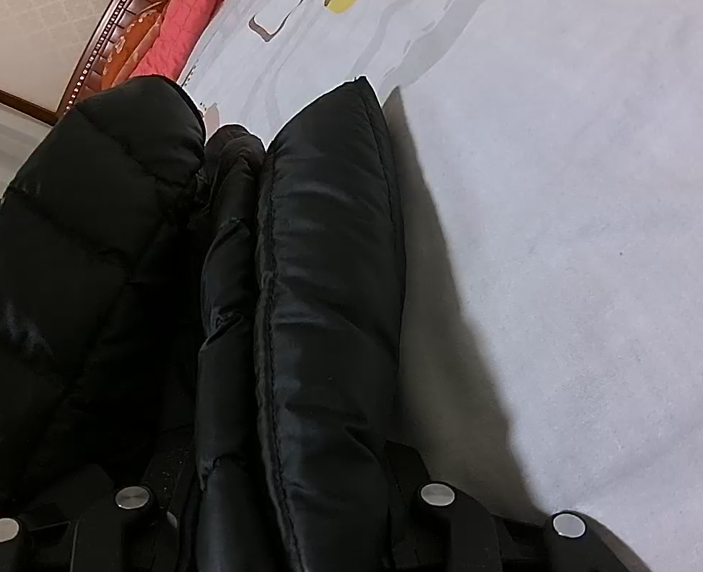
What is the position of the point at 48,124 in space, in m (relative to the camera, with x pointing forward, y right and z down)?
(1.351, -1.150, -0.654)

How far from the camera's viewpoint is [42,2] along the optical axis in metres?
1.13

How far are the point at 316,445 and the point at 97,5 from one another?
6.068 ft

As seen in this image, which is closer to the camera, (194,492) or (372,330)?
(194,492)

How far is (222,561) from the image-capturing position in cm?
6.4

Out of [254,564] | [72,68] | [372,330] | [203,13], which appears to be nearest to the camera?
[254,564]

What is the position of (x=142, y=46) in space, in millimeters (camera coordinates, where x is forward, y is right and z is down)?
(1061, -585, -717)

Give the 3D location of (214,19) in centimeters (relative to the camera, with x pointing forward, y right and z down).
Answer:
(90.2, -30.9, -65.3)

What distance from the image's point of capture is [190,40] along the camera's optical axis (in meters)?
0.96

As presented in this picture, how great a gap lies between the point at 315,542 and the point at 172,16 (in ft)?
4.26

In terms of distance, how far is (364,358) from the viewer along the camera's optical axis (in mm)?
94

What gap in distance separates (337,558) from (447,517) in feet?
0.07

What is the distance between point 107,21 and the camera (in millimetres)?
1262

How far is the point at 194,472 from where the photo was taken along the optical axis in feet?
0.27

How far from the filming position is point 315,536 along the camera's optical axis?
0.223ft

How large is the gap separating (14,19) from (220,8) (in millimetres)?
1058

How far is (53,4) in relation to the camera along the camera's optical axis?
1.16m

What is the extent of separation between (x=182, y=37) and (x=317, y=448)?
1.19 metres

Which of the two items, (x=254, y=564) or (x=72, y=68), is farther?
(x=72, y=68)

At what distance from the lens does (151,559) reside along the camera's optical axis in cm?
6.0

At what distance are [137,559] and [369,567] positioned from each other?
0.133 feet

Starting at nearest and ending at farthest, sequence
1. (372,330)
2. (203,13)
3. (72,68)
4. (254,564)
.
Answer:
(254,564) < (372,330) < (203,13) < (72,68)
